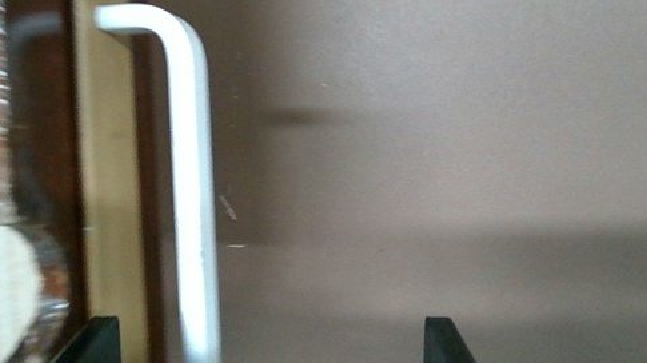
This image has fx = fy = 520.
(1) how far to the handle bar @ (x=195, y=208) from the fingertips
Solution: 46 mm
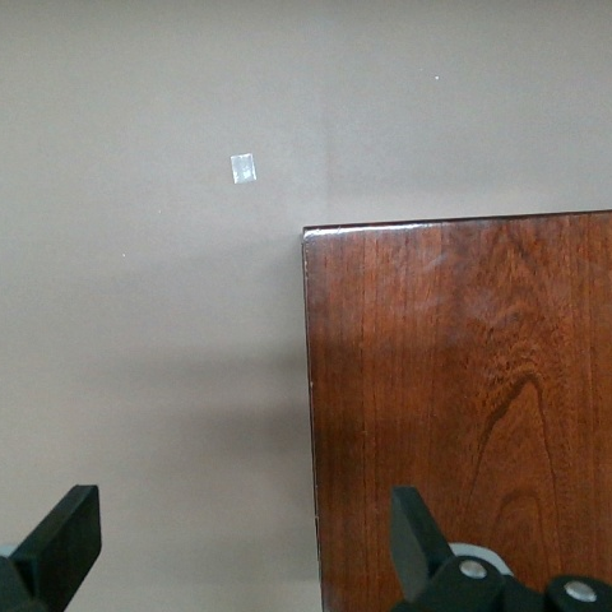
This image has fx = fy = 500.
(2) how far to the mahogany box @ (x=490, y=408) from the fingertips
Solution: 254 mm
